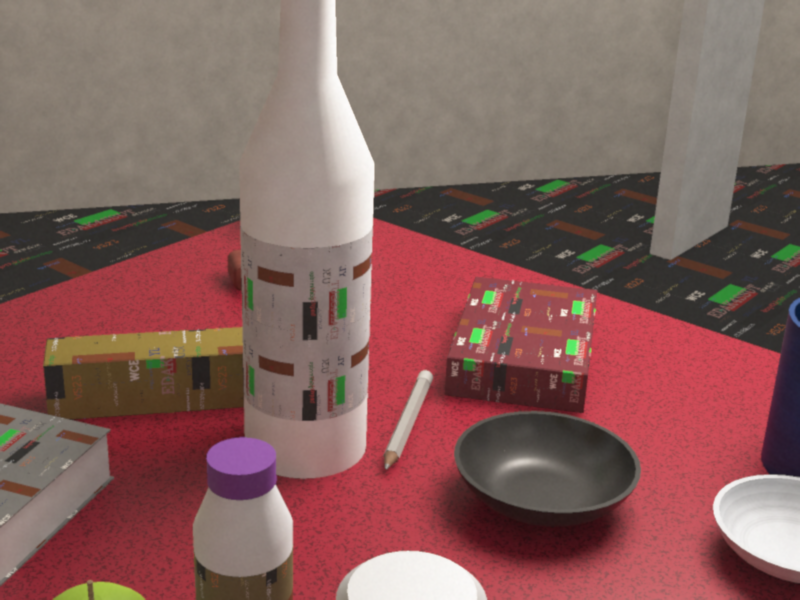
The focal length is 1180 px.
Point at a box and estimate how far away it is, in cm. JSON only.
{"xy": [523, 345], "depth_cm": 81.6}
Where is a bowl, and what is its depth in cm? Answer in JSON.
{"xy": [546, 467], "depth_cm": 72.4}
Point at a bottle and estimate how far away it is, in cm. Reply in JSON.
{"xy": [243, 527], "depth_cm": 50.8}
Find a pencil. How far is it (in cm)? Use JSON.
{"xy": [407, 418], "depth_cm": 76.1}
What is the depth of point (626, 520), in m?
0.684
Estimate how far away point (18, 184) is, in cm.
307.4
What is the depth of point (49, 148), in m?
3.059
